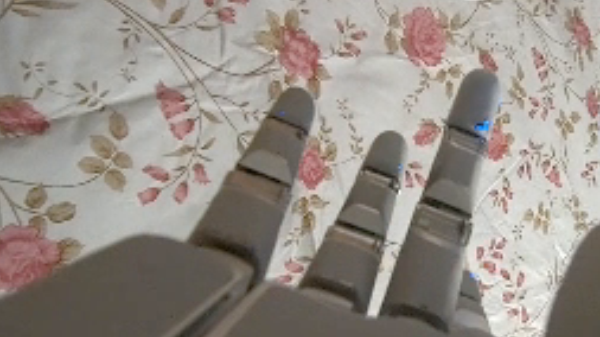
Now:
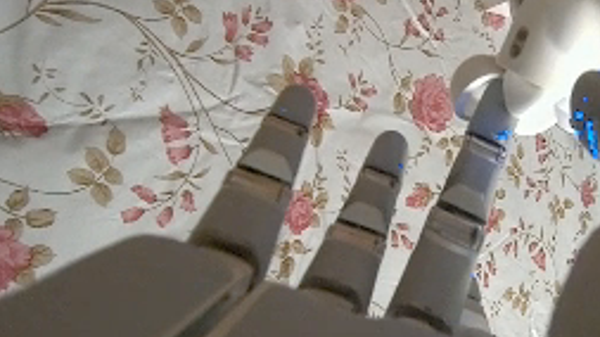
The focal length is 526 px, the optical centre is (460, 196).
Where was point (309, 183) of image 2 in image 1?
[316, 137]
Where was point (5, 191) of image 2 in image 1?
[22, 191]
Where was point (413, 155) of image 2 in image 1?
[413, 95]
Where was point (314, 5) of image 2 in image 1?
out of view
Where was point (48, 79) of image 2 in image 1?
[39, 73]
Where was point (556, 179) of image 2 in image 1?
[559, 94]
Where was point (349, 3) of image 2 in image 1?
out of view
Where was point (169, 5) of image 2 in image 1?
out of view
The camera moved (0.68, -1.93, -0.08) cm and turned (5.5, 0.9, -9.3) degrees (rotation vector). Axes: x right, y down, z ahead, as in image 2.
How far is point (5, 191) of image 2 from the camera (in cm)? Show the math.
Match in image 1: (22, 191)
Lens distortion: small
With the camera's turn undone = (22, 191) rotated by (-5.5, -0.9, 9.3) degrees = (12, 169)
Shift in y = 169 - 191 = -22 px
Pixels from centre = 169 - 196 = -27 px
Depth = (focal length * move down - pixels from centre * move ahead) / shift = (526 * (-1.93) - (-27) * (-0.08)) / (-22) = (-1015.18 - 2.16) / (-22) = -1017.34 / (-22) = 46.2 cm
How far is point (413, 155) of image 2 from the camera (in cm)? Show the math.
Match in image 1: (413, 95)
Lens distortion: small, but non-square pixels can throw off triangulation
Estimated depth: about 75.9 cm
